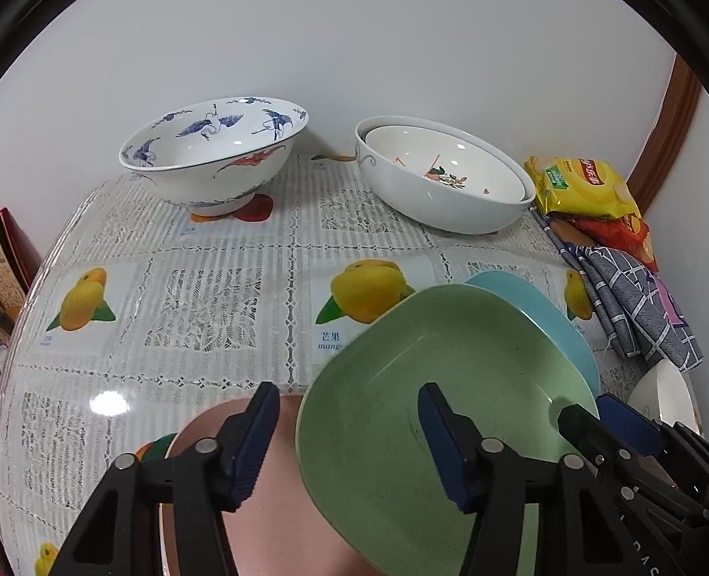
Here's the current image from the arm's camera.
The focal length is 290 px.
**For this image, is the surface at (574, 400) less than 200 mm away from the camera? Reply YES or NO.**
YES

**What's the range from the camera to the surface at (332, 136)? Answer in a sentence.**
I'd say 344 mm.

**From where this photo was taken, how far away is the surface at (452, 384)? Tell me briefly.**
Maybe 141 mm.

**I need to know if the surface at (479, 222) is closer than 300 mm to the camera. Reply YES or NO.**
YES

**Do you think the surface at (410, 101) or the surface at (158, 432) is closer to the camera? Answer in a sentence.**
That would be the surface at (158, 432).

**How far apart, point to point, are the surface at (574, 400) and the surface at (158, 432)? Answer in a sentence.**
It comes to 243 mm.

